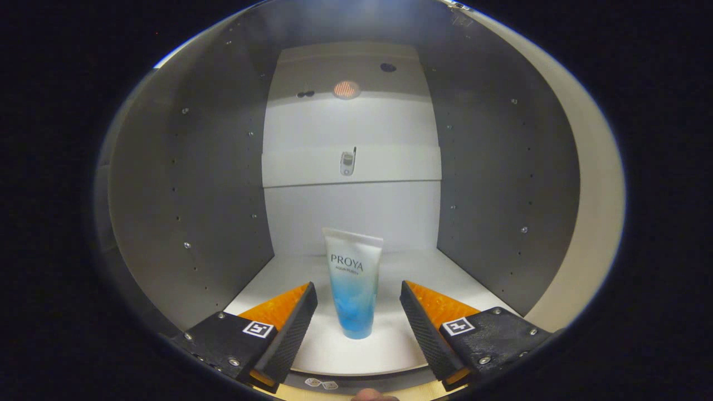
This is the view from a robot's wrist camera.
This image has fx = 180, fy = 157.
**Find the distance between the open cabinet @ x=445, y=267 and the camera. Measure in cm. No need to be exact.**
About 28cm.

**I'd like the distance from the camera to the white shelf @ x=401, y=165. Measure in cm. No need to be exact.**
About 33cm.

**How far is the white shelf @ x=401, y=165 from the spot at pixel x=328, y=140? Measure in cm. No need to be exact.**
About 14cm.

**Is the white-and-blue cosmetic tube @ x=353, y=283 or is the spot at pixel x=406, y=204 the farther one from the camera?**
The spot at pixel x=406, y=204.

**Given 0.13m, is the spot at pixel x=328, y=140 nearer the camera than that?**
No.

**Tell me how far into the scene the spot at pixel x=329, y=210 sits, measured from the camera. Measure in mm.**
About 331mm.

